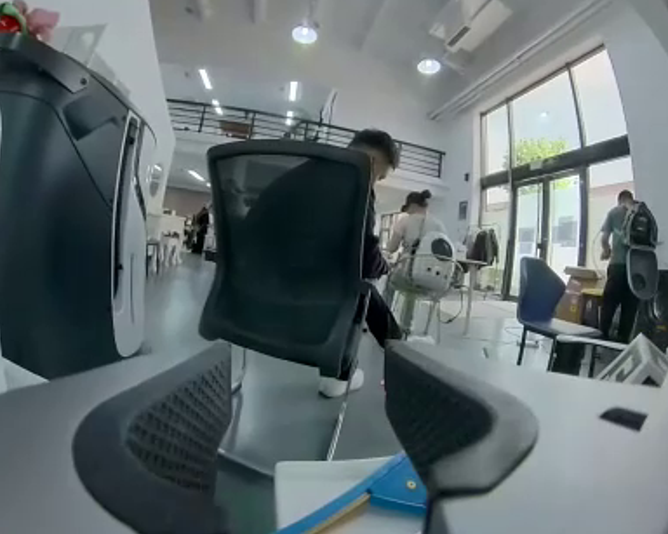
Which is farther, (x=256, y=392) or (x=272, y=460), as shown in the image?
(x=256, y=392)

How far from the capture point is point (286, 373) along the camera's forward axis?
4.694ft

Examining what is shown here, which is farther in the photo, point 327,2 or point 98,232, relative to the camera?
point 327,2

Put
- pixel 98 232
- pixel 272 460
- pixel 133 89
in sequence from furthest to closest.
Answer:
pixel 133 89 → pixel 272 460 → pixel 98 232

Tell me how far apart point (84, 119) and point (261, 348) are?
2.438 ft

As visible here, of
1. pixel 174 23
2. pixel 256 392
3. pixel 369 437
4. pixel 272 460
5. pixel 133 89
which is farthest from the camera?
pixel 174 23

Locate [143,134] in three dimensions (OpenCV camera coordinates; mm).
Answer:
(-602, -398, 638)

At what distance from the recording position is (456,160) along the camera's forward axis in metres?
6.084

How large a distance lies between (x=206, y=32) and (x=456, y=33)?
542.6 cm

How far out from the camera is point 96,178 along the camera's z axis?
1.558 ft

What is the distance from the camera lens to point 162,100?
269.2 cm

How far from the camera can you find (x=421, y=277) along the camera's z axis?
183.6 centimetres

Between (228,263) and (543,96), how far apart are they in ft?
21.701

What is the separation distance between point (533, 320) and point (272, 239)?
66.80 inches

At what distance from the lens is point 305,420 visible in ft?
3.521

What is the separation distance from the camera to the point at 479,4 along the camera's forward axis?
3.036 meters

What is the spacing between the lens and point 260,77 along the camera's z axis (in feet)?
16.090

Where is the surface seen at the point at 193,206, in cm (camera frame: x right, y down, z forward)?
(-310.7, -128.0, 525.2)

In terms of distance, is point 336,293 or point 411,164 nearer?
point 336,293

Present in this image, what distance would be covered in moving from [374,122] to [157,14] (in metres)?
6.011

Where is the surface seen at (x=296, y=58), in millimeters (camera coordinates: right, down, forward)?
(-816, -4833, 4899)

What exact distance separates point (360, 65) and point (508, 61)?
339.4cm

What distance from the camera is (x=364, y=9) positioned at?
13.143 feet
